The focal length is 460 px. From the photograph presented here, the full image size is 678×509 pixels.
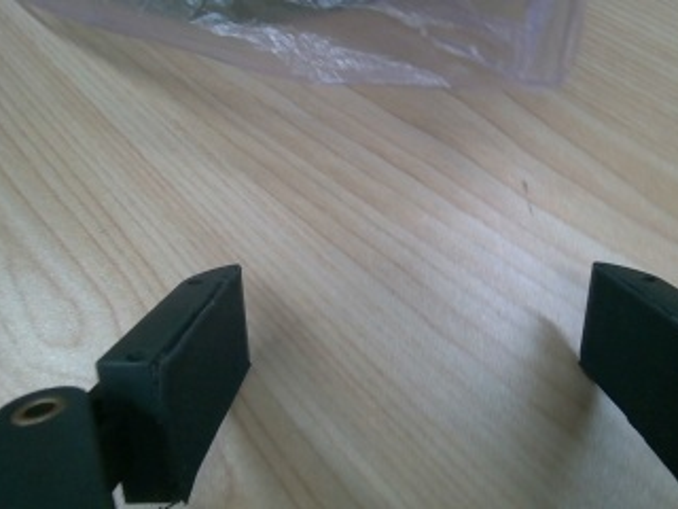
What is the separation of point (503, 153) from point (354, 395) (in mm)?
78

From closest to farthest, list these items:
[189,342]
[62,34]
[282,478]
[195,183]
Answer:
[189,342] → [282,478] → [195,183] → [62,34]

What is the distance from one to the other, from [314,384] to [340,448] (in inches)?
0.56

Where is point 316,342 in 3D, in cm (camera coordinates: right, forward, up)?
(-0.5, 10.6, -2.0)

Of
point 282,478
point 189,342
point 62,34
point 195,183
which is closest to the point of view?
point 189,342

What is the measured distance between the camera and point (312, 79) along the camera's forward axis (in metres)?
0.14

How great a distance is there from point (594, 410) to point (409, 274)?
5.1 centimetres

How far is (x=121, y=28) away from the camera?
0.514 feet

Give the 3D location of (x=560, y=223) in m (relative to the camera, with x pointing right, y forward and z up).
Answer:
(0.058, 0.117, 0.008)

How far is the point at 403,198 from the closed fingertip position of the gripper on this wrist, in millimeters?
24

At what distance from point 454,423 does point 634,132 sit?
0.10 meters

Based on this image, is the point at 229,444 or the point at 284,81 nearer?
the point at 229,444

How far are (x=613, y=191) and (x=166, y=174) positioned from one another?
0.12 meters

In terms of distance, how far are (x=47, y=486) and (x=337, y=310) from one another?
0.224 feet

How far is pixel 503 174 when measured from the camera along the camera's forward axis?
124mm

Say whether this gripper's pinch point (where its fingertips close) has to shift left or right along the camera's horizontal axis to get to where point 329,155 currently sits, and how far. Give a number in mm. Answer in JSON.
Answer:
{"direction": "left", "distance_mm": 20}

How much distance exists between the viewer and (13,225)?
0.12 metres

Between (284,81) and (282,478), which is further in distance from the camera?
(284,81)

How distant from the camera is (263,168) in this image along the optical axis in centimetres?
12.8

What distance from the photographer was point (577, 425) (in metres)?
0.10

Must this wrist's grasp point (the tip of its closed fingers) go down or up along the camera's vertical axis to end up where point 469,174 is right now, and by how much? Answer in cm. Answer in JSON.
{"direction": "up", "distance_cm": 2.8}

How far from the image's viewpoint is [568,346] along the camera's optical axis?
0.10 m

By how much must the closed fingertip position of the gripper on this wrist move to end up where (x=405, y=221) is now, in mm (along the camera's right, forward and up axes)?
(0, 8, 15)

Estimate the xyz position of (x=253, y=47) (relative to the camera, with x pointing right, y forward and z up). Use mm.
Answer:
(-27, 150, 66)

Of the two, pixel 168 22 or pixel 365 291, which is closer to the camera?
pixel 365 291

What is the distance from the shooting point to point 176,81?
145mm

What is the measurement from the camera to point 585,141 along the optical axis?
12.8cm
